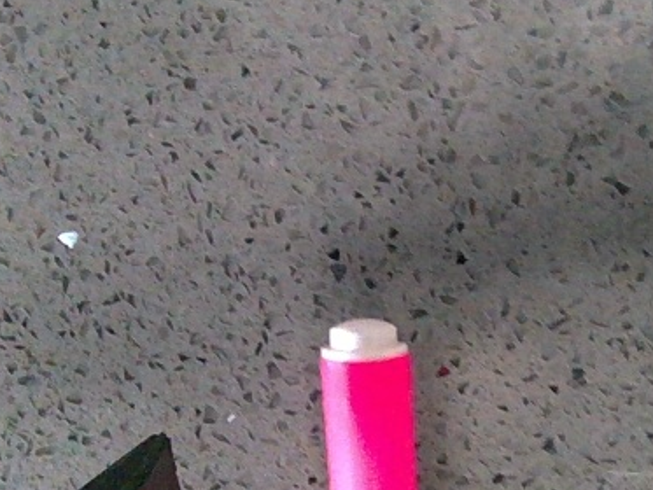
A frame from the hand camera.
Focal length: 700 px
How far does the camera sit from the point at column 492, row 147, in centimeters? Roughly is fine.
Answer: 12 centimeters
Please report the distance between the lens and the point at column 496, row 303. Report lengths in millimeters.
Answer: 120 millimeters
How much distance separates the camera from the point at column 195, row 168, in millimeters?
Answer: 134 millimeters
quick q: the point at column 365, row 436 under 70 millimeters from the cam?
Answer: no
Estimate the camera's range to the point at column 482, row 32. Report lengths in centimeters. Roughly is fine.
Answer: 12 centimeters
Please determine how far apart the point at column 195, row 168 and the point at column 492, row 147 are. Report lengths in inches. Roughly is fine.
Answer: 2 inches
